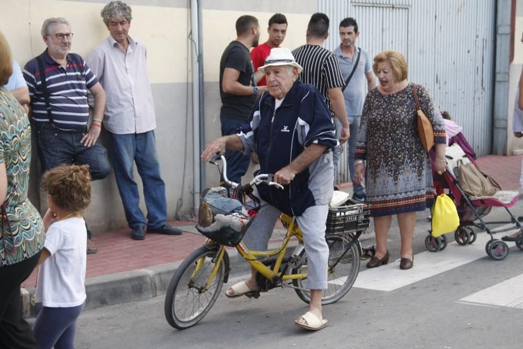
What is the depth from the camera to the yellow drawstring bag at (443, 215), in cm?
714.1
